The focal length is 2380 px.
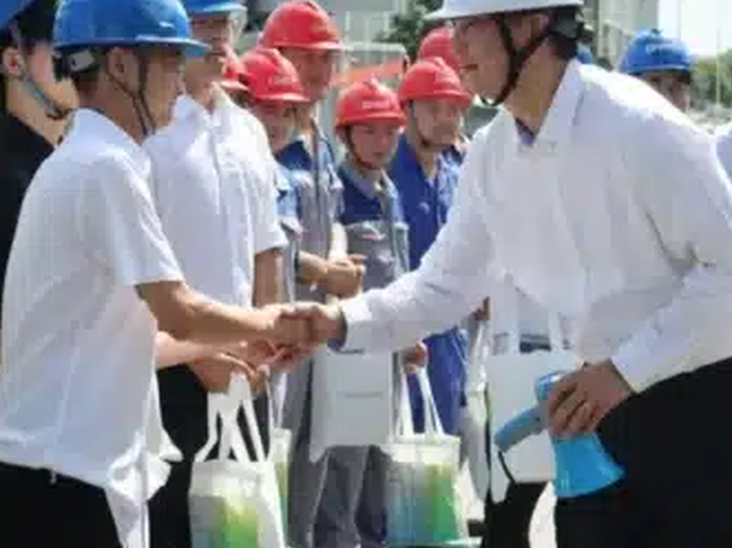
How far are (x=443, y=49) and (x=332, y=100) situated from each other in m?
5.06

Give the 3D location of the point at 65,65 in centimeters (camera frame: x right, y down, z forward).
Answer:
(-60, -42, 477)

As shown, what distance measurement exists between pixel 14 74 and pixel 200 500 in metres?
1.91

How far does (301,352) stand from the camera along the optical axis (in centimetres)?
578

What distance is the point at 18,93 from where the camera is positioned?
5125 mm

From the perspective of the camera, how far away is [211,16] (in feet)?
22.5

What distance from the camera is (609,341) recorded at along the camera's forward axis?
5083 millimetres

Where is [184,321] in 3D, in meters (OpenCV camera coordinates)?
(-0.36, 0.09, 4.69)

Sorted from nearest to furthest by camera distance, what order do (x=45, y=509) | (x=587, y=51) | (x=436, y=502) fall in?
(x=45, y=509) → (x=587, y=51) → (x=436, y=502)

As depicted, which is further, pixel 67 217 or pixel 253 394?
pixel 253 394

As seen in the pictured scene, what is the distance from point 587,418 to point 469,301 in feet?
2.64

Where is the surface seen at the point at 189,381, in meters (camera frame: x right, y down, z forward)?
(-0.49, 0.30, 6.55)

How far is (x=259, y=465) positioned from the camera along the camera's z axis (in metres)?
6.66

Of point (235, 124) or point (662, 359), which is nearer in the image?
point (662, 359)

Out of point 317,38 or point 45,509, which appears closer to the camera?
point 45,509

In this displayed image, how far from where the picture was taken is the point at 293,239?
8.29 m

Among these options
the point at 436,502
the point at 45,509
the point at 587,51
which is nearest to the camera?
the point at 45,509

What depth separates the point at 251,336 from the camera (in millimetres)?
5034

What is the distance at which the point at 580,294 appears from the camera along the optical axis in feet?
16.8

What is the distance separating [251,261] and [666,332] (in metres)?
2.00

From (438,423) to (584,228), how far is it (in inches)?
162

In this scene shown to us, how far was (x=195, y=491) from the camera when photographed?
6666 millimetres

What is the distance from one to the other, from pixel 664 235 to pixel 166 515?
1.91 meters
